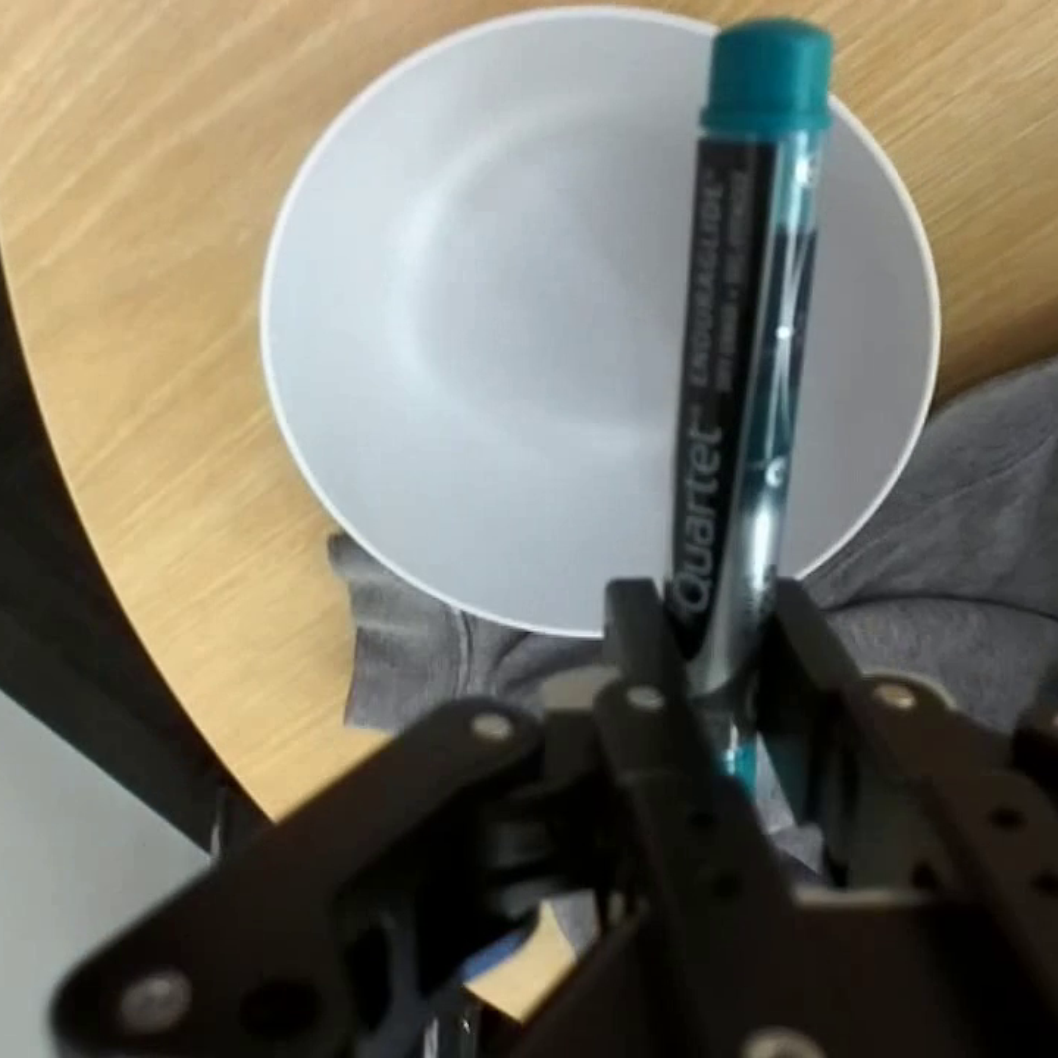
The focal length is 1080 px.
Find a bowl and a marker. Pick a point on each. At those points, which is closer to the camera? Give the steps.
Bowl: pixel (498, 337), depth ≈ 32.8 cm
Marker: pixel (742, 324), depth ≈ 13.1 cm
Comparison: 13.1 < 32.8
Closer to the camera: marker
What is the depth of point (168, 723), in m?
1.466
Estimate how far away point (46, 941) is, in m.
1.267
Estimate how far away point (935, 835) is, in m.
0.095
